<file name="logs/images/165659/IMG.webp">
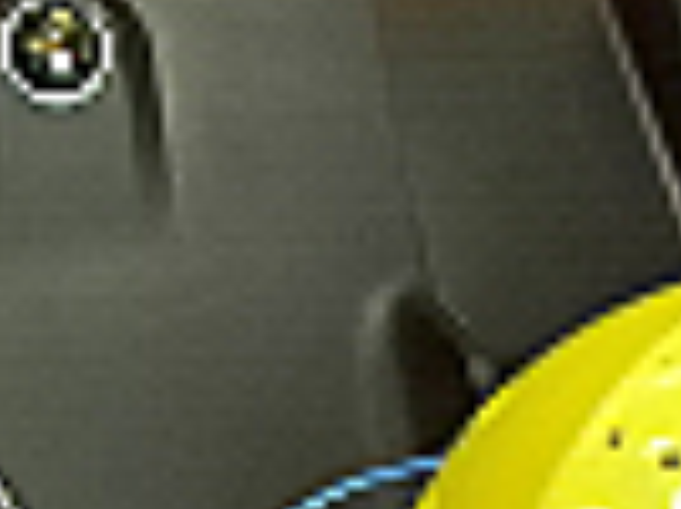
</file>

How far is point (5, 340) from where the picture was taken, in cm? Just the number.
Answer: 39.8
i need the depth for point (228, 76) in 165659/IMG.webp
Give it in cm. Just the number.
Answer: 46.9
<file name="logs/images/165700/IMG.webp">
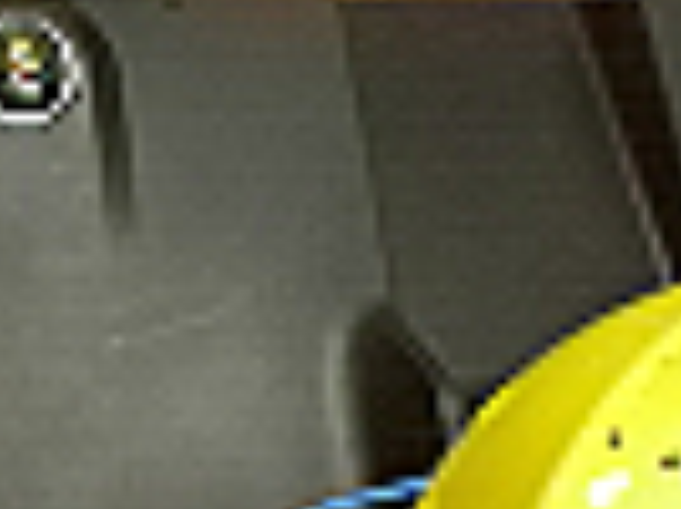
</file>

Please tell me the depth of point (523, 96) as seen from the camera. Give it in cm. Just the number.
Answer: 58.5
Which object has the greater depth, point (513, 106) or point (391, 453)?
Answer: point (513, 106)
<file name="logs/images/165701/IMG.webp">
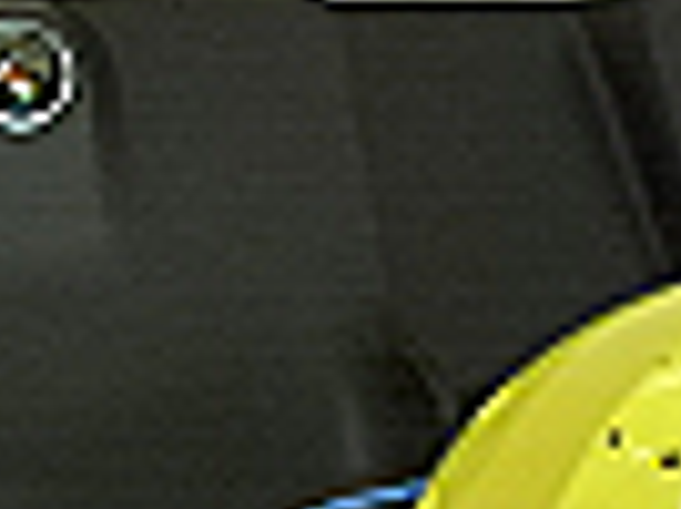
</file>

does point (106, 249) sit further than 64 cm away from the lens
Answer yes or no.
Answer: No.
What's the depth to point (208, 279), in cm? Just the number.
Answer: 43.8
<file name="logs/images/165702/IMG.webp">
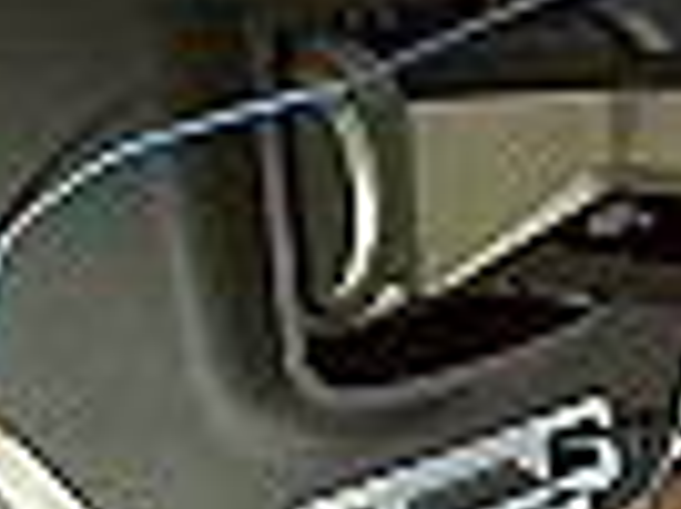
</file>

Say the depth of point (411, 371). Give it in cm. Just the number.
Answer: 46.6
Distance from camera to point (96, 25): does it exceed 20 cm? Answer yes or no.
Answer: Yes.
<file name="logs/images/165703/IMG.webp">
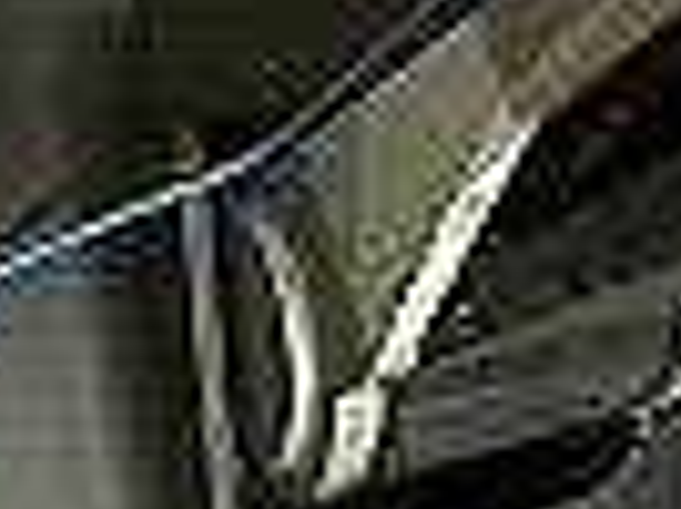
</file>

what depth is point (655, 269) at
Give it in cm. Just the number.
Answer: 20.6
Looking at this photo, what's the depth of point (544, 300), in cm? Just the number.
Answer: 24.2
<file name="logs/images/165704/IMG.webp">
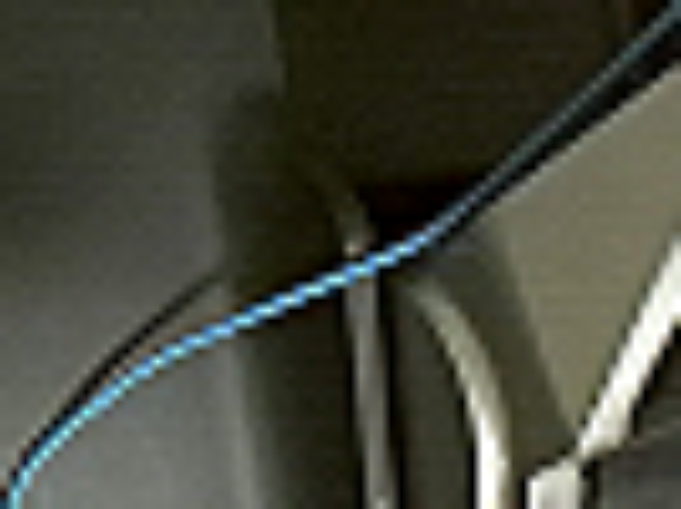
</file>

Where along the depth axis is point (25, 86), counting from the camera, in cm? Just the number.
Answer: 31.2
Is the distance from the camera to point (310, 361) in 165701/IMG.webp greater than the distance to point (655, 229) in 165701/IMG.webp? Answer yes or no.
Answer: No.
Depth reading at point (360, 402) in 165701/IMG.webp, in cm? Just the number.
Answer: 43.8
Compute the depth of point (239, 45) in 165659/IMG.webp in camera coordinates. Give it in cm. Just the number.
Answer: 47.5
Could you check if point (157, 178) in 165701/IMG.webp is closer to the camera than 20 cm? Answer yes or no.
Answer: No.
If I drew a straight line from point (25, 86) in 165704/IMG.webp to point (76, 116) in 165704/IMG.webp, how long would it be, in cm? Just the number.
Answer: 2.0
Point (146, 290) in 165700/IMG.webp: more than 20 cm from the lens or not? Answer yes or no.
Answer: Yes.
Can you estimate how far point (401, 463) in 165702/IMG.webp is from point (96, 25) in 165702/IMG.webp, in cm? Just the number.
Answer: 26.8
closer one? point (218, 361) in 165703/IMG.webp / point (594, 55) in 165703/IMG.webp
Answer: point (594, 55) in 165703/IMG.webp
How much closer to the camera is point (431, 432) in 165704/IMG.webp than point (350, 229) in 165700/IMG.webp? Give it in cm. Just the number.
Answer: 16.0
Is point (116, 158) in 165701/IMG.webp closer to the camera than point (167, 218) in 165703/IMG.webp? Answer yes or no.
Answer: No.
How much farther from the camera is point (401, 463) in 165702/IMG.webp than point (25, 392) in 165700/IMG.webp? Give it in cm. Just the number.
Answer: 9.5
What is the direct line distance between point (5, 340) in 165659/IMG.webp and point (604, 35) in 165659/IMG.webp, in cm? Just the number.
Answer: 41.7
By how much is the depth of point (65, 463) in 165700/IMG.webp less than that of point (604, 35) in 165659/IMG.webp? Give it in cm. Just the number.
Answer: 22.0
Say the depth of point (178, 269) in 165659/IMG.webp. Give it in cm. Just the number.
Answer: 43.3
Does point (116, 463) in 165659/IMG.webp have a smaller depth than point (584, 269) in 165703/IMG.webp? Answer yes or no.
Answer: No.
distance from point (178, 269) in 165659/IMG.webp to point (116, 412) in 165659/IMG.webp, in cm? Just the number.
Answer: 7.4
